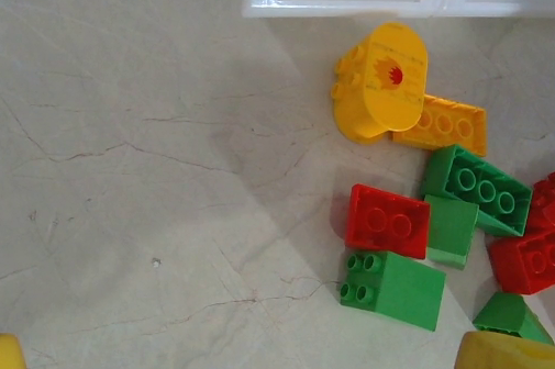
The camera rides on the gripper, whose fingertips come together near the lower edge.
In the plane perpendicular to the gripper's axis, the tool must move to align with the rounded yellow block at pixel (381, 74) by 3.1 inches right and 1.1 inches up.
Distance from the claw tips to the green lego at pixel (457, 175) is estimated at 8.2 inches.
In this image, the green brick at pixel (387, 284) sits on the gripper's right.
Projected onto the approach axis, the distance from the fingertips to the green brick at pixel (387, 284) comes to 4.1 inches.
